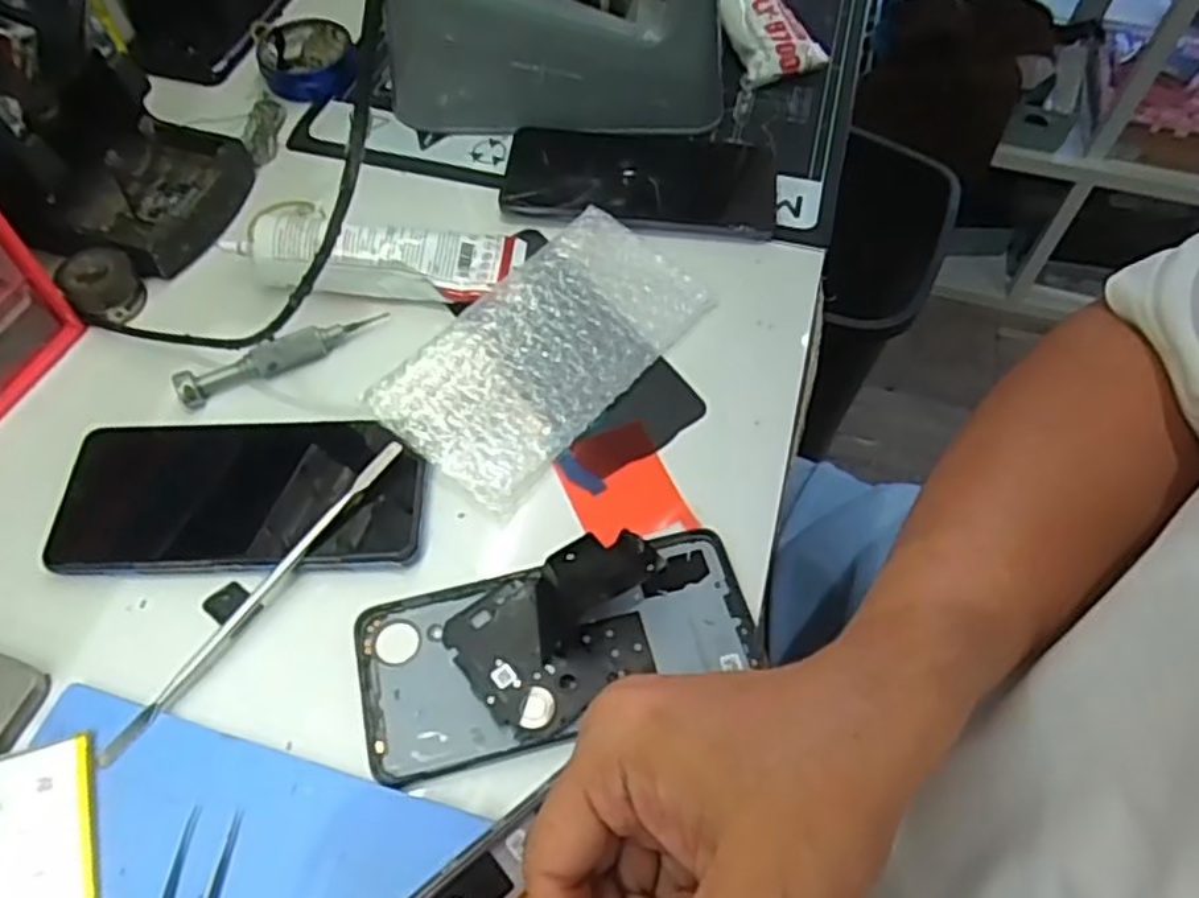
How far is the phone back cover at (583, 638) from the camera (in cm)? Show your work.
Edge pixels: (362, 716), (739, 585)
Actual size parallel to the image plane ≈ 16.7 cm
Apparent size = sqrt((739 - 362)^2 + (716 - 585)^2) = 399 px
Focal length ≈ 850 px
Distance from the camera = focal length * actual size / apparent size = 850 * 16.7 / 399 = 35.6 cm
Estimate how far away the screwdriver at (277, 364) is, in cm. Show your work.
Edge pixels: (175, 392), (388, 316)
Actual size parallel to the image plane ≈ 11.4 cm
Apparent size = sqrt((388 - 175)^2 + (392 - 316)^2) = 226 px
Distance from the camera = focal length * actual size / apparent size = 850 * 11.4 / 226 = 42.9 cm
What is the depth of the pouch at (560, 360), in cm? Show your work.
Edge pixels: (646, 240), (427, 461)
Actual size parallel to the image plane ≈ 15.8 cm
Apparent size = sqrt((646 - 427)^2 + (461 - 240)^2) = 311 px
Distance from the camera = focal length * actual size / apparent size = 850 * 15.8 / 311 = 43.2 cm
